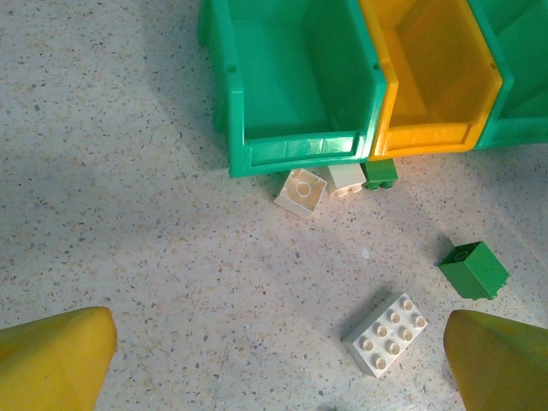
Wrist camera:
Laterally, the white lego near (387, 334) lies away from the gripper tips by 8.4 centimetres right.
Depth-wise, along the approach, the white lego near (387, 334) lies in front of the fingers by 11.5 centimetres.
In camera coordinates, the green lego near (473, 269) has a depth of 28.2 centimetres.
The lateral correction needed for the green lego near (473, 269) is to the right.
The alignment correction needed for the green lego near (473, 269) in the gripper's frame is 16.6 centimetres right and 10.4 centimetres down.
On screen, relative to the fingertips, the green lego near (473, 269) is higher.
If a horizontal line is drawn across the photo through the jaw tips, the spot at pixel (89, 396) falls below it.
